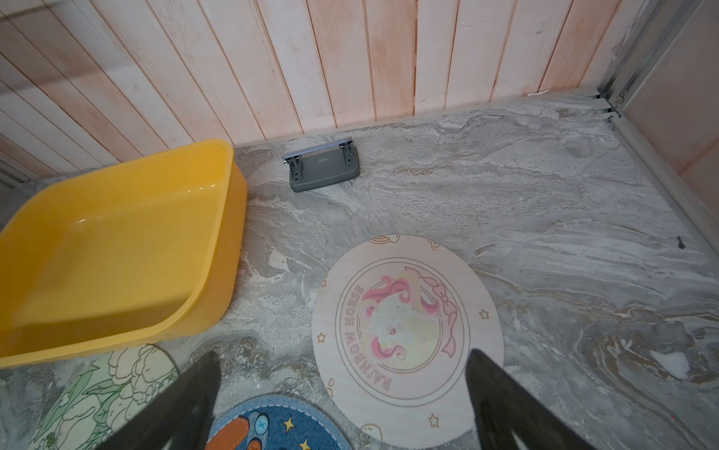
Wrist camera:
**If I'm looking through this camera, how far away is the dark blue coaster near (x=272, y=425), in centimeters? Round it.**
Maybe 23 centimeters.

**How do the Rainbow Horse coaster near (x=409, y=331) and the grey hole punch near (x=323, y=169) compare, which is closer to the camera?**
The Rainbow Horse coaster, it seems.

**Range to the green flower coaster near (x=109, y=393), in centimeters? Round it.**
Maybe 28 centimeters.

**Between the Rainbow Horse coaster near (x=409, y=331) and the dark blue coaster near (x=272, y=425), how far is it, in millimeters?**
Around 149 millimeters.

